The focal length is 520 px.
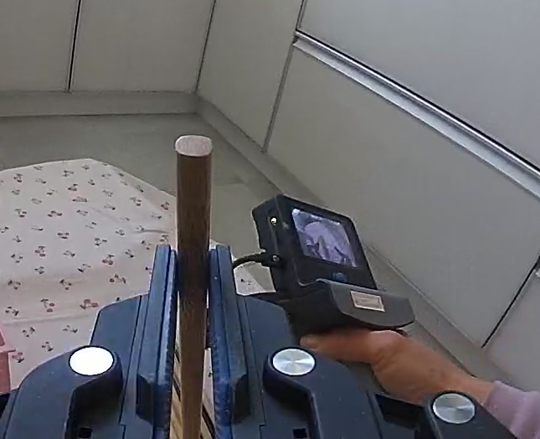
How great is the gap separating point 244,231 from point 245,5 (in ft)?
1.964

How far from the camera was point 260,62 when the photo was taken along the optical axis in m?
1.269

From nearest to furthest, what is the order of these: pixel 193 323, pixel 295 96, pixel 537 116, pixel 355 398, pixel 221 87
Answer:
1. pixel 355 398
2. pixel 193 323
3. pixel 537 116
4. pixel 295 96
5. pixel 221 87

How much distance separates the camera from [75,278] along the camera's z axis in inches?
20.00

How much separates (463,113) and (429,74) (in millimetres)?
101

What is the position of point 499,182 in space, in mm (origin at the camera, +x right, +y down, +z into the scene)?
(386, -49, 805)

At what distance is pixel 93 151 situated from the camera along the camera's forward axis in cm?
125.9

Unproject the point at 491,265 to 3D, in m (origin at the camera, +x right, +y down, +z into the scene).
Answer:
(0.385, 0.091, 0.837)

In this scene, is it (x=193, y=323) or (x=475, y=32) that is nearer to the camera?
(x=193, y=323)

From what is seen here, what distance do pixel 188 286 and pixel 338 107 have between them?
100.9 cm

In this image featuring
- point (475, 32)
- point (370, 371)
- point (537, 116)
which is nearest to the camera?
point (370, 371)

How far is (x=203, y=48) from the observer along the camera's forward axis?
1464mm

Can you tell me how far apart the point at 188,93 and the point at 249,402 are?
1.535m

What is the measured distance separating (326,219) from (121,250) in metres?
0.268

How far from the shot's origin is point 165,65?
4.687 feet

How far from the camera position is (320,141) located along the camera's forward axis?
1.142 metres

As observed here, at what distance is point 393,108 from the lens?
0.961 metres

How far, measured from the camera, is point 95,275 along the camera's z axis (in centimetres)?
52.1

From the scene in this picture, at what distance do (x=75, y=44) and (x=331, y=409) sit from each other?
4.458 feet

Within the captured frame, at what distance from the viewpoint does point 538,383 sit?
776mm

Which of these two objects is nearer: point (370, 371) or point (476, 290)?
point (370, 371)

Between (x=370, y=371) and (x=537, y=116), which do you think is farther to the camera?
(x=537, y=116)

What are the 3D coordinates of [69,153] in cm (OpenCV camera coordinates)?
(-50.0, -15.8, 121.9)
